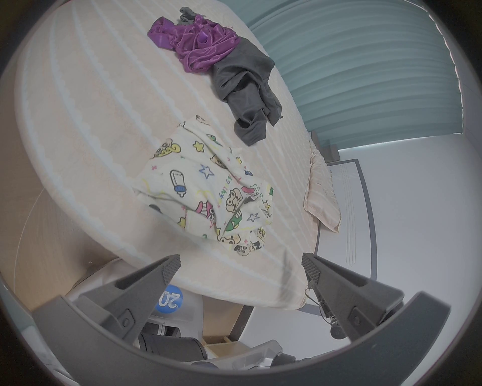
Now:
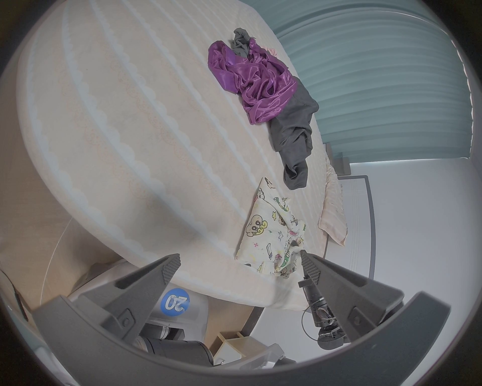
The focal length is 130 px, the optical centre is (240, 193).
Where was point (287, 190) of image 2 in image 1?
[242, 143]
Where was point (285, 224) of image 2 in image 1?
[225, 167]
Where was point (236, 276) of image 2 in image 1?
[142, 225]
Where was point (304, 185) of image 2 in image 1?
[262, 138]
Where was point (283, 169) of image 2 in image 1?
[234, 120]
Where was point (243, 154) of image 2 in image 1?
[167, 90]
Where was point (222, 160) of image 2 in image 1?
[137, 90]
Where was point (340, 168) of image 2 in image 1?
[328, 155]
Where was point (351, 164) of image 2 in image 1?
[340, 151]
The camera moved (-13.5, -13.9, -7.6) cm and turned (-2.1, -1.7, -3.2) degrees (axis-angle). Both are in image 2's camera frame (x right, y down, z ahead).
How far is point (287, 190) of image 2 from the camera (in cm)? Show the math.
In image 1: (242, 143)
Lens distortion: small
Without the rotation = (242, 143) rotated by (2.1, 1.7, 3.2) degrees = (249, 138)
Disparity in y = 138 - 190 = -52 px
Pixels from centre = 138 - 193 = -55 px
Depth = (focal length · move down - pixels from centre · move ahead) / disparity = (130 · (-13.9) - (-55) · (-7.6)) / (-52) = (-1807 - 418) / (-52) = -2225 / (-52) = 42.8 cm
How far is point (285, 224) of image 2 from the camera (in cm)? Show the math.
In image 1: (225, 167)
Lens distortion: small
Without the rotation = (225, 167) rotated by (2.1, 1.7, 3.2) degrees = (230, 161)
Disparity in y = 161 - 224 = -63 px
Pixels from centre = 161 - 193 = -32 px
Depth = (focal length · move down - pixels from centre · move ahead) / disparity = (130 · (-13.9) - (-32) · (-7.6)) / (-63) = (-1807 - 243.2) / (-63) = -2050.2 / (-63) = 32.5 cm
